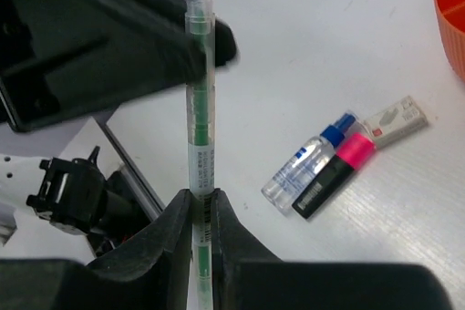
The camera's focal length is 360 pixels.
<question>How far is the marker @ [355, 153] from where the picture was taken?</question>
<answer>367 mm</answer>
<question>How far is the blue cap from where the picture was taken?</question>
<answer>383 mm</answer>
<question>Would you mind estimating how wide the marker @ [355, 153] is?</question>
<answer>25 mm</answer>
